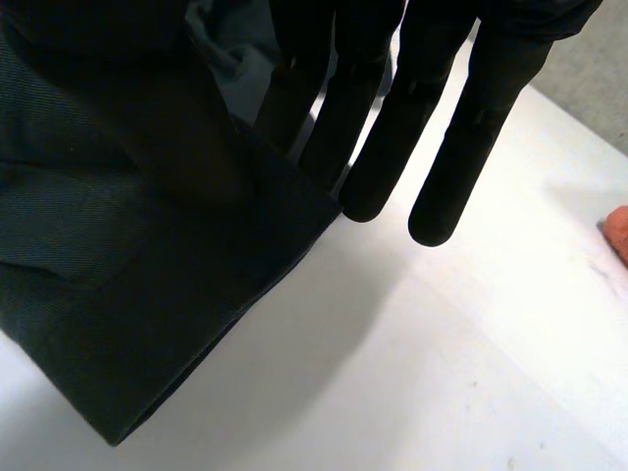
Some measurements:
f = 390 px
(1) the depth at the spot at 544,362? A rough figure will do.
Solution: 217 mm
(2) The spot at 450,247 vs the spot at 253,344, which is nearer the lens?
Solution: the spot at 253,344
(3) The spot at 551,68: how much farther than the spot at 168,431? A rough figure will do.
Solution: 448 mm
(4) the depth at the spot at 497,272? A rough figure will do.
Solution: 250 mm
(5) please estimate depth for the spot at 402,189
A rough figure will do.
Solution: 266 mm
